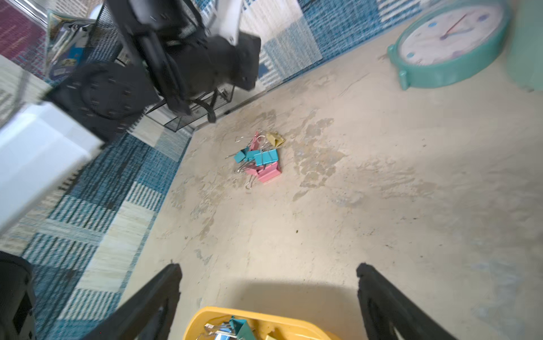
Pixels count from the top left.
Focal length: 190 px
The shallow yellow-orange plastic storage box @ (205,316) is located 259 mm from the end effector's fingertips.
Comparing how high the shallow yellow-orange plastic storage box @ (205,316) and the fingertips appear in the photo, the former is lower.
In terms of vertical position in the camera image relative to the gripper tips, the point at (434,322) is further down.
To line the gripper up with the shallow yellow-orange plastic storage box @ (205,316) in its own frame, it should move 95 mm to the left and 221 mm down.
